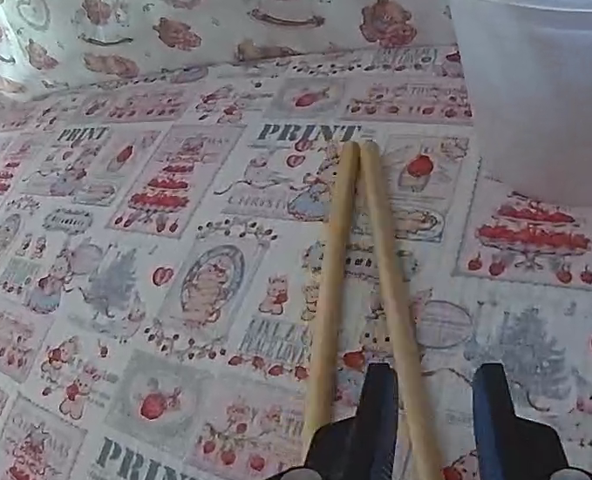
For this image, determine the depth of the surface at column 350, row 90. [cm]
26.6 centimetres
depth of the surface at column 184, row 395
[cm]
19.0 centimetres
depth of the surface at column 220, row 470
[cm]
16.6 centimetres
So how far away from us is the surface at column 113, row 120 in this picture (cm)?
33.5 centimetres
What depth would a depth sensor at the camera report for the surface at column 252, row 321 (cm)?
19.9 centimetres
